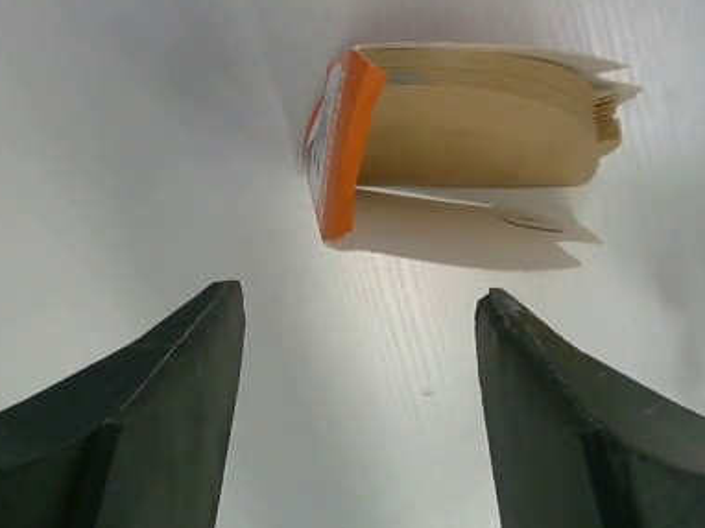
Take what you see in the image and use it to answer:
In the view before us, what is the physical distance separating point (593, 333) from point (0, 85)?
0.954 ft

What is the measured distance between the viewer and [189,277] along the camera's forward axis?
0.328 meters

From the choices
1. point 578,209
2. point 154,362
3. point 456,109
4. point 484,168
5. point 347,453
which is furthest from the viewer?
point 347,453

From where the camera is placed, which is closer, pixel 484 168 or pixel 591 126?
pixel 591 126

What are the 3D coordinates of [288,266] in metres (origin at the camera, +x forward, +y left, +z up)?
(0.330, 0.029, -0.001)

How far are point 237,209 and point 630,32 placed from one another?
19.0 cm

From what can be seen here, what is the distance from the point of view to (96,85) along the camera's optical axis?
0.984 ft

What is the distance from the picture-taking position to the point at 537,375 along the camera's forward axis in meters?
0.099

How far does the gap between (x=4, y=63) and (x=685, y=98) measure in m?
0.297

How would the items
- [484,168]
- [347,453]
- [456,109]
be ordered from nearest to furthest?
1. [456,109]
2. [484,168]
3. [347,453]

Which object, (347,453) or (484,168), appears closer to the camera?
(484,168)

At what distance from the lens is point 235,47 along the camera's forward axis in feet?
0.980

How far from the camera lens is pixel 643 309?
0.349m

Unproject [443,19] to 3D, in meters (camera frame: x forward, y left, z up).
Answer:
(0.301, -0.039, 0.104)

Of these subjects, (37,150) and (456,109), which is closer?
(456,109)

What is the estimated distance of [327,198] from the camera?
184 mm

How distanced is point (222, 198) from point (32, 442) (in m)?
0.251

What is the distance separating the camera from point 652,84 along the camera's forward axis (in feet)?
1.037

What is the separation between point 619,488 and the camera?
6.9cm

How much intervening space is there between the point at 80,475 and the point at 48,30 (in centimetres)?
27.1

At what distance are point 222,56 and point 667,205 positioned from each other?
0.213m

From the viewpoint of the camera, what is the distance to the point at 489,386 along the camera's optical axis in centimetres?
13.7

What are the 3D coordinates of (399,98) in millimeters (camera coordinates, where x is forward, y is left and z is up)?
(213, -14, 49)
